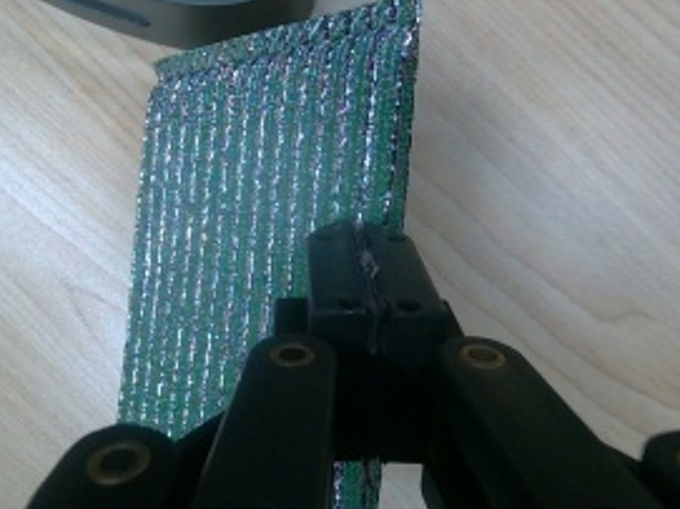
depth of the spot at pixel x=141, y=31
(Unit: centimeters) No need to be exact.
Somewhere near 17 cm.

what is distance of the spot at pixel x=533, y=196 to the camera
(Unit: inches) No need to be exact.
Roughly 8 in.

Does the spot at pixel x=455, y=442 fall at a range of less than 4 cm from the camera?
Nope

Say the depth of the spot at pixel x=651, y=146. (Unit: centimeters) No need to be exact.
The depth is 20 cm.

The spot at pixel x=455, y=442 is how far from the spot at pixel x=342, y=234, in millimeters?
About 54 mm, straight-line.

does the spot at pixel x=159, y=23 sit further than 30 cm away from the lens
Nope

